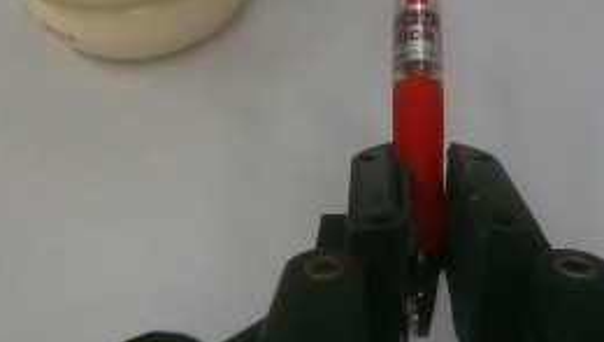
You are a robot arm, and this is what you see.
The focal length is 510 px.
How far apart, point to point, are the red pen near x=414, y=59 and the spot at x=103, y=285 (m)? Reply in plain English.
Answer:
0.148m or so.
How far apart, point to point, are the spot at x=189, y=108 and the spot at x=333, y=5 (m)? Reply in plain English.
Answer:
0.088m or so.
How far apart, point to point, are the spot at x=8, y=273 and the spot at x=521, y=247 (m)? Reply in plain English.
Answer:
0.190m or so.
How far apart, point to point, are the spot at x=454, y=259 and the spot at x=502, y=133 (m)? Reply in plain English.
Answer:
0.146m or so.
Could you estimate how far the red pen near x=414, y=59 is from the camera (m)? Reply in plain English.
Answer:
Roughly 0.100m from the viewpoint.
